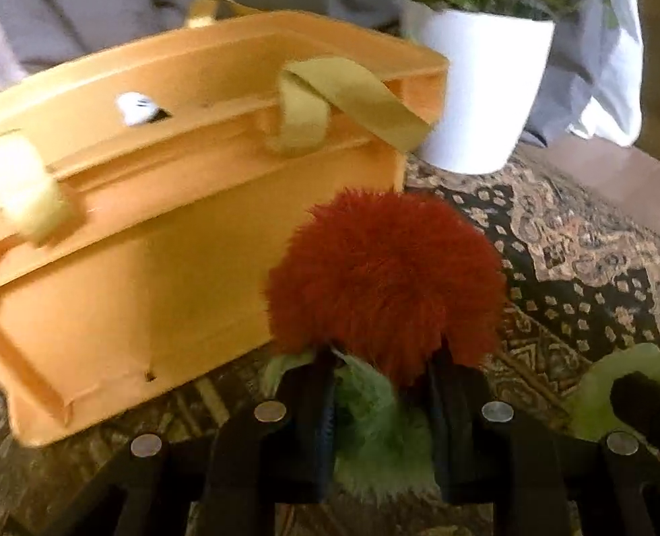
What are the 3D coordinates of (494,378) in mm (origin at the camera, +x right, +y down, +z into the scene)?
(92, 64, 217)

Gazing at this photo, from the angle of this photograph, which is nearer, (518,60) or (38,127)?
(38,127)

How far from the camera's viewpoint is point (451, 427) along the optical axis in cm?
8.0

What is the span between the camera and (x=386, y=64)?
8.26 inches

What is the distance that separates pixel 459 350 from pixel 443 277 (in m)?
0.021

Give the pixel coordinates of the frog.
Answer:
[596, 399]

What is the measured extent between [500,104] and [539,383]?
23.2 centimetres

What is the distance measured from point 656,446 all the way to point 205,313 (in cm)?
20.7

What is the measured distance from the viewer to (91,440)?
190mm

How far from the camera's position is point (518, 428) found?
0.238 ft

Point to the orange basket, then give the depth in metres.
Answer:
(139, 230), 0.157 metres

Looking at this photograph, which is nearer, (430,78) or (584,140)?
(430,78)

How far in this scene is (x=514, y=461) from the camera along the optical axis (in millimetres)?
64

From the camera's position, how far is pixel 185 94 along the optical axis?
11.25 inches

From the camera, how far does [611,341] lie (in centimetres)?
22.4

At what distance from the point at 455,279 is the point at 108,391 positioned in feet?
0.633

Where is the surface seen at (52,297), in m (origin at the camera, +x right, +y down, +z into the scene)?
(-0.122, 0.016, 0.151)

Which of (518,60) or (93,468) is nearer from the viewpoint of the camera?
(93,468)

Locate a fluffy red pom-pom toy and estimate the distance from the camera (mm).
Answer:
(388, 277), 109 mm

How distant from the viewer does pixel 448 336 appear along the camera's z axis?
108mm
